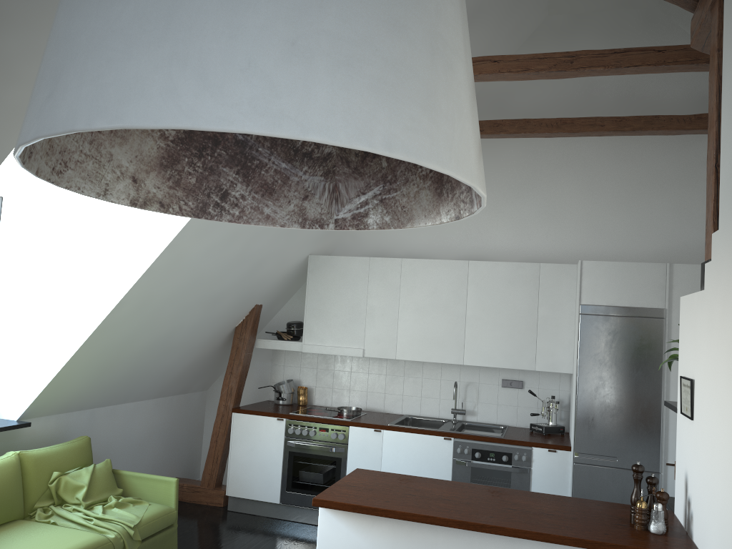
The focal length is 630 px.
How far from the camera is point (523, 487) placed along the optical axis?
16.2 ft

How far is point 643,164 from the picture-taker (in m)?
5.63

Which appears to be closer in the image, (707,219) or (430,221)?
(430,221)

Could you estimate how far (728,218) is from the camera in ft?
7.86

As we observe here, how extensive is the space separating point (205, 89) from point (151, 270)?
12.1 feet

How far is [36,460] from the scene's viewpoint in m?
4.02

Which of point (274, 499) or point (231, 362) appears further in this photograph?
point (231, 362)

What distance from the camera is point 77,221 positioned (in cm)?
428

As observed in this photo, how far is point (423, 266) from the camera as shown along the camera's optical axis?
18.5 ft

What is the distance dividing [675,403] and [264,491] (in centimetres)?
354

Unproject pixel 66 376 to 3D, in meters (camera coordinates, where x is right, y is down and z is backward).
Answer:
(-2.05, 0.70, -4.33)

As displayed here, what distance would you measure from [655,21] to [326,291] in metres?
3.85

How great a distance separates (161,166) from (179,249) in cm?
309

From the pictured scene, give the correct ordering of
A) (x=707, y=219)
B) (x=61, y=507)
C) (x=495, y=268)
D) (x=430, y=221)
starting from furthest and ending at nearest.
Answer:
(x=495, y=268) > (x=61, y=507) > (x=707, y=219) > (x=430, y=221)

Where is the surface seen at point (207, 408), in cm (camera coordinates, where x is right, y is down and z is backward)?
(-165, 140, -662)

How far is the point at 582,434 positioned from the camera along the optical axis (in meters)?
4.84

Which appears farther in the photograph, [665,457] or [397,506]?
[665,457]

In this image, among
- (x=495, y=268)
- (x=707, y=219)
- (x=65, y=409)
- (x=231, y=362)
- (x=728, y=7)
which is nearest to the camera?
(x=728, y=7)

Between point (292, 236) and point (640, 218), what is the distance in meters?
3.06

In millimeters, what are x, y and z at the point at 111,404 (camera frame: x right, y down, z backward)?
(-2081, 1069, -5192)

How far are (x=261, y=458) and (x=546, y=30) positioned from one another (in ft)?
15.6

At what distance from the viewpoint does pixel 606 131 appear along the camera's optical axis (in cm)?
532

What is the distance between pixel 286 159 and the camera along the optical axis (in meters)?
1.33
